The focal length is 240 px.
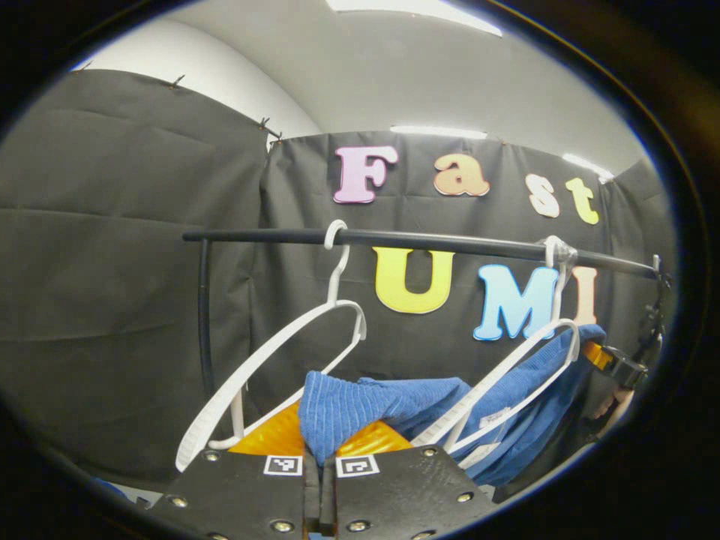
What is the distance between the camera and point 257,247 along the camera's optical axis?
3.363 feet

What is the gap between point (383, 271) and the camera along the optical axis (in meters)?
0.950

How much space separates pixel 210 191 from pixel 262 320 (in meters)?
0.690

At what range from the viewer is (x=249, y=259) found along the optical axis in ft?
3.279

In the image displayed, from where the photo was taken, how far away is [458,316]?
0.877 meters

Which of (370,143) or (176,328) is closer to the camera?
(176,328)

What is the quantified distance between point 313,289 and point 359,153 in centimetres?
81.1

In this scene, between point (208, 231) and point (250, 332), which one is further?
point (250, 332)

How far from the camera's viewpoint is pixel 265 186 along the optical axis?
108.7 cm

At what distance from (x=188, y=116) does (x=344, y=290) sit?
3.944 feet

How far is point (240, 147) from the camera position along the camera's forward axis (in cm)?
98.7

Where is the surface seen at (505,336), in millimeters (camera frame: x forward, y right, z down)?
(822, 613, 298)

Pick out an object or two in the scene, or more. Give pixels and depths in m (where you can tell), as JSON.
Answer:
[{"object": "blue ribbed garment", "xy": [378, 405]}, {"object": "black rail", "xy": [422, 241], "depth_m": 0.242}, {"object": "white hanger", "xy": [513, 374]}]

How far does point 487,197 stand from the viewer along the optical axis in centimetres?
97.2

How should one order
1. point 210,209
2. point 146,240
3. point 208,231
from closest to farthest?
point 208,231 < point 146,240 < point 210,209

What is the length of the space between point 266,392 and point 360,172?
4.176 ft

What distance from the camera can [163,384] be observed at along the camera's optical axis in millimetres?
531

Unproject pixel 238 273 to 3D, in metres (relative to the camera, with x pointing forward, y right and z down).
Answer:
(0.935, -0.522, 0.015)
